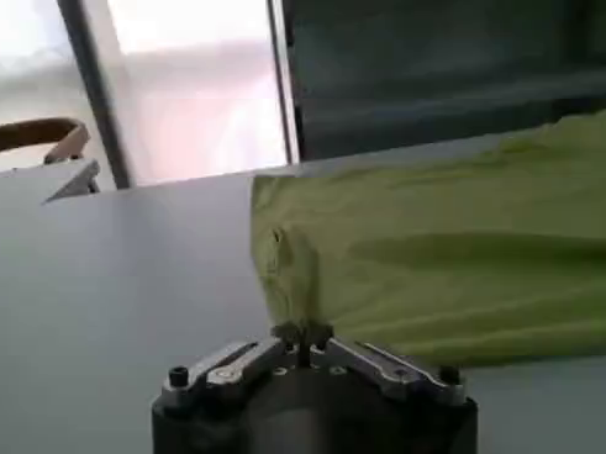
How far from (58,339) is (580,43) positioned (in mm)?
1505

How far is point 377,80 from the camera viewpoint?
105.1 cm

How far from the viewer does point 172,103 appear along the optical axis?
155.0 centimetres

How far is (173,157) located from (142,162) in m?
0.132

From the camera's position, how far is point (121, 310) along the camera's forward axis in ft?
0.777

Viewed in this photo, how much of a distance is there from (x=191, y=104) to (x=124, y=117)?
0.915 ft

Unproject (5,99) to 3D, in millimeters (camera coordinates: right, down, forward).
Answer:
(-1170, -503, 1521)

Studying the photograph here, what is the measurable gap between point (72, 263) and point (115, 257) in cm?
3.3

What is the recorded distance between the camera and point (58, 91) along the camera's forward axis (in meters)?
1.521

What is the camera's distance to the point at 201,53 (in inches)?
57.98

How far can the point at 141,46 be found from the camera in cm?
145.0

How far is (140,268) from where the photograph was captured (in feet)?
0.913

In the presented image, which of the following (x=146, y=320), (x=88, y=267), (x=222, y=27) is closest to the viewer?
(x=146, y=320)

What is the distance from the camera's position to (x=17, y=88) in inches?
59.21

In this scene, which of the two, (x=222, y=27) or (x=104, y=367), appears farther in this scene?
(x=222, y=27)

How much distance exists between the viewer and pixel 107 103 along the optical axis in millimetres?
1530

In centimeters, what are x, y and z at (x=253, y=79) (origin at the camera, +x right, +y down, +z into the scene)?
(-18.8, -55.3, 152.6)

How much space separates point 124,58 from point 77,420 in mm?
1578

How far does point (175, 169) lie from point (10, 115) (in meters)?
0.679

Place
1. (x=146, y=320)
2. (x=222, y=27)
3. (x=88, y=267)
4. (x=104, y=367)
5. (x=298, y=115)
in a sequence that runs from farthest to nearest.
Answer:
(x=222, y=27), (x=298, y=115), (x=88, y=267), (x=146, y=320), (x=104, y=367)

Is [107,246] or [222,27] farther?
[222,27]

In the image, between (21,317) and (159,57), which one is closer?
(21,317)

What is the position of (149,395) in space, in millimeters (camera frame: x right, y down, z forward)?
(-70, 77, 180)
